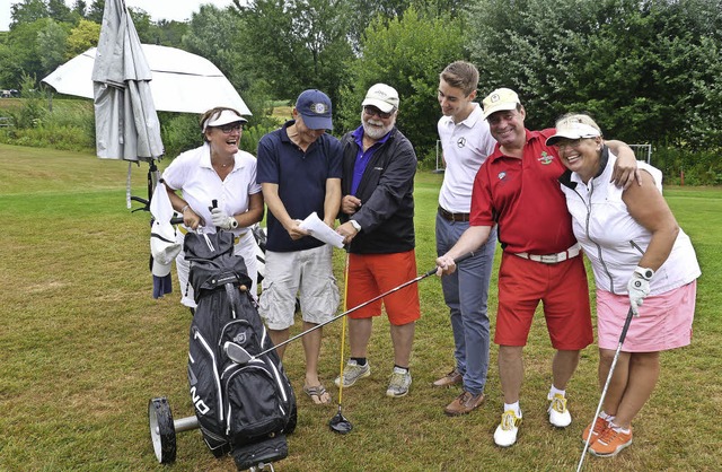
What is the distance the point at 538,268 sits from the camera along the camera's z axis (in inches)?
125

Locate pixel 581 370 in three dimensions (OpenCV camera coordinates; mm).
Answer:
(1632, 998, 4254)

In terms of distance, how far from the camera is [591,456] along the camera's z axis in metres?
3.15

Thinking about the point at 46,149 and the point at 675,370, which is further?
the point at 46,149

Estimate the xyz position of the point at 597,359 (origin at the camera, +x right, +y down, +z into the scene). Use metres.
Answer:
(1.83, 0.96, 4.45)

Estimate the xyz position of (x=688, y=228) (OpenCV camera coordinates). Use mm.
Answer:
(5207, -116, 9133)

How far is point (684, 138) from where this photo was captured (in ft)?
62.7

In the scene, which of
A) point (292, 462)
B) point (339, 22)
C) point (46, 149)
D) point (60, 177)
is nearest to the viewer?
point (292, 462)

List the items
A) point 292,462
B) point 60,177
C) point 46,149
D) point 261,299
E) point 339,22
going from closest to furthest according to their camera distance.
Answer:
point 292,462 < point 261,299 < point 60,177 < point 46,149 < point 339,22

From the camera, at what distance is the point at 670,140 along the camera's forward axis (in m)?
19.5

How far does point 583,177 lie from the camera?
289 cm

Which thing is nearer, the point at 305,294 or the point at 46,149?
the point at 305,294

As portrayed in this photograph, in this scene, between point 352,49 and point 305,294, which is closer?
point 305,294

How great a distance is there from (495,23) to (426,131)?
5.47m

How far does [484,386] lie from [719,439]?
1.38 m

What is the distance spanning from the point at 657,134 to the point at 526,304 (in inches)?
764

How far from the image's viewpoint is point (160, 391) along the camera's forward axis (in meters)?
4.02

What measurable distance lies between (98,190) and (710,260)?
1489 cm

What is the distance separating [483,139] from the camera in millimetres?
3525

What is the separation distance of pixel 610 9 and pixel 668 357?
18.6 metres

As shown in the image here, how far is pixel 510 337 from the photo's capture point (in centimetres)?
326

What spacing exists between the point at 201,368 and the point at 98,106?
349cm

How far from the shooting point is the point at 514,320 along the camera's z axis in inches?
128
